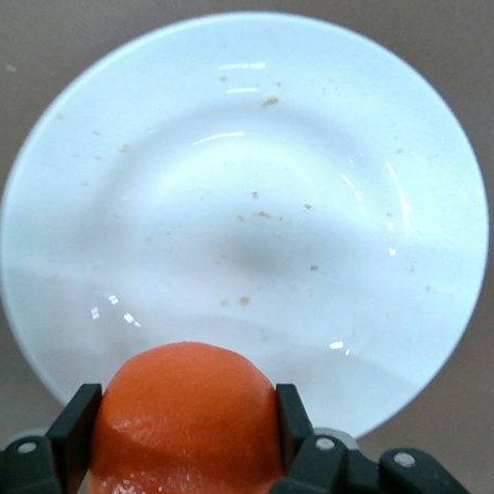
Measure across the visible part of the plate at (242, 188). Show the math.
Real span ≈ 22.0 cm
Opposite edges: (4, 189), (486, 246)
Apparent span = √((486 - 4)² + (246 - 189)²) = 485 px
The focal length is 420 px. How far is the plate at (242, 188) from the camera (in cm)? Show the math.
Depth = focal length × real span / apparent span = 420 × 22.0 / 485 = 19.1 cm
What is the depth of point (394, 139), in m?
0.184
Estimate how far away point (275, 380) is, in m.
0.220
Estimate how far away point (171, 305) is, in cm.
21.2
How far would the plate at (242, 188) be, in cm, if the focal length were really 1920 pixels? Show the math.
Depth = focal length × real span / apparent span = 1920 × 22.0 / 485 = 87.1 cm
